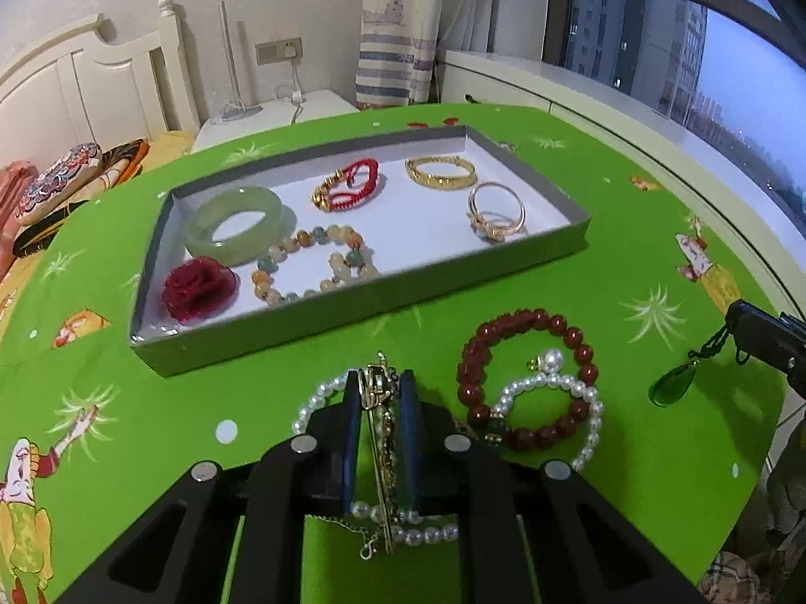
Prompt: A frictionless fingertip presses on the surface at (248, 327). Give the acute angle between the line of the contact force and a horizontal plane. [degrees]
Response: 1

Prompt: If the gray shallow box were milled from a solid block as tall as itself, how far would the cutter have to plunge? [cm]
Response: 2.9

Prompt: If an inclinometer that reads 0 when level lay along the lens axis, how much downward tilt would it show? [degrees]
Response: 50

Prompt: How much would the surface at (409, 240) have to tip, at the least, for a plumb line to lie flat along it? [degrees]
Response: 90

